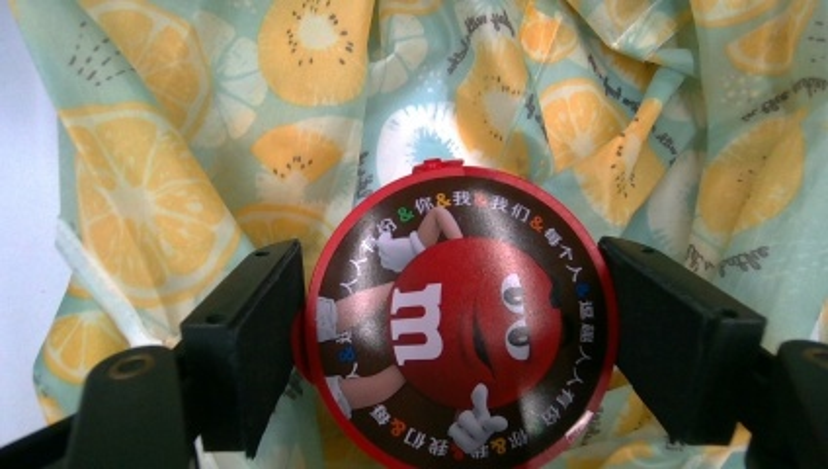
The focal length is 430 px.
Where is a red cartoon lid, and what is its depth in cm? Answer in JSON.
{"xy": [457, 341], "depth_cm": 8.4}
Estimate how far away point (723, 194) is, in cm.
13.8
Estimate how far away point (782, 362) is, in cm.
6.0
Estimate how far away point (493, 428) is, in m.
0.084
